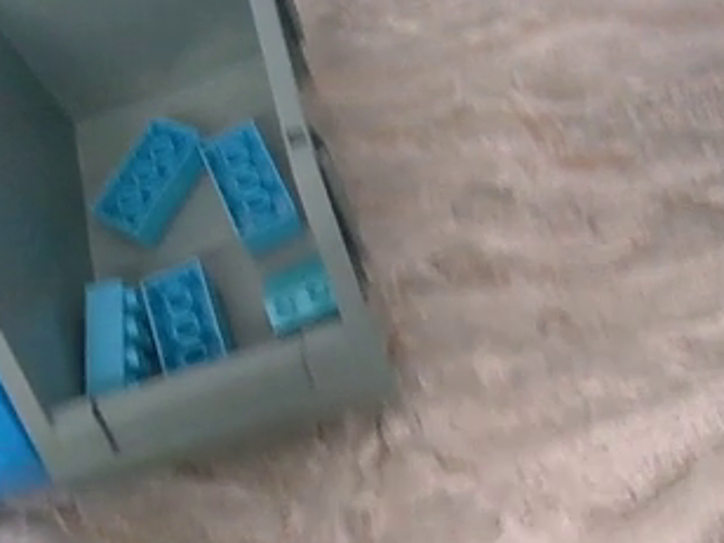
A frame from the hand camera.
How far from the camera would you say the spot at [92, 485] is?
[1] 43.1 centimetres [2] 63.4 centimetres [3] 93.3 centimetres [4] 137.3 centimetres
[1] 43.1 centimetres
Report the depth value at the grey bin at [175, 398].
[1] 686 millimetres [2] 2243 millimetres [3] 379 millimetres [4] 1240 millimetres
[3] 379 millimetres
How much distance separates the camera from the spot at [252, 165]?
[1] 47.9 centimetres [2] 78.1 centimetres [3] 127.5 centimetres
[1] 47.9 centimetres
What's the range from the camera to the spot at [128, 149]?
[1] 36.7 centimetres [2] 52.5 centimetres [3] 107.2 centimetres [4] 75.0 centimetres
[2] 52.5 centimetres
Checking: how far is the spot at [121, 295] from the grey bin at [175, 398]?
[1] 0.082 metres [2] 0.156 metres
[1] 0.082 metres
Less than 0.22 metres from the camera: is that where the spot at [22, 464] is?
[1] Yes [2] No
[2] No
